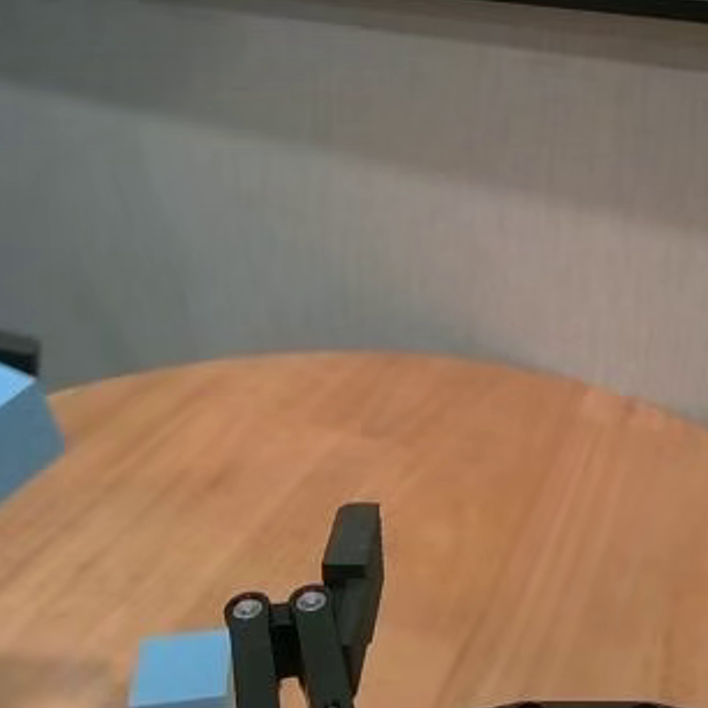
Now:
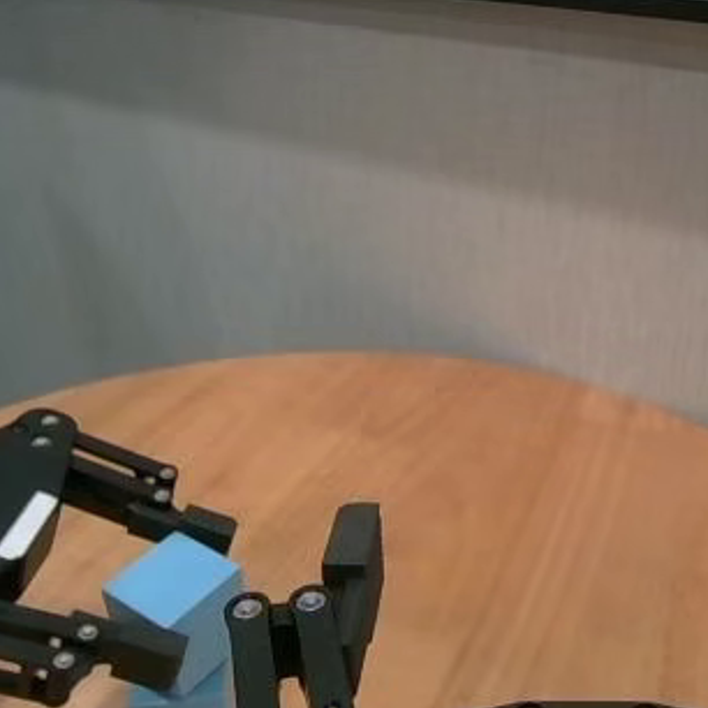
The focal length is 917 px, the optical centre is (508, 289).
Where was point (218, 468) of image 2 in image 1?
[217, 470]
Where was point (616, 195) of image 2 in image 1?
[616, 195]
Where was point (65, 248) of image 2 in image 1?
[64, 248]
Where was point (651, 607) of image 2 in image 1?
[652, 607]
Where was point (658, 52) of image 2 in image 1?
[658, 52]
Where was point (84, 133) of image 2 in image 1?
[83, 132]
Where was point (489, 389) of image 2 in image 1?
[489, 390]
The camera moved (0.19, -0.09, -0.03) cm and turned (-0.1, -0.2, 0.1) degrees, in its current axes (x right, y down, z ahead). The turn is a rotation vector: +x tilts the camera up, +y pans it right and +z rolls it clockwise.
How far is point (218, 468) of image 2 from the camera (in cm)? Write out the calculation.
Same point in image 1: (217, 470)
Lens distortion: small
Without the rotation = (217, 470) rotated by (0.1, 0.2, -0.1) degrees = (221, 469)
Shift in x = 221 - 218 = 3 px, too small to triangulate
Estimated depth ~ 50.3 cm
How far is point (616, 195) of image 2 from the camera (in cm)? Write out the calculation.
Same point in image 1: (616, 195)
Lens distortion: small
Without the rotation = (616, 195) rotated by (0.1, 0.2, -0.1) degrees = (619, 193)
Shift in x = 619 - 616 = 3 px, too small to triangulate
Estimated depth ~ 54.7 cm
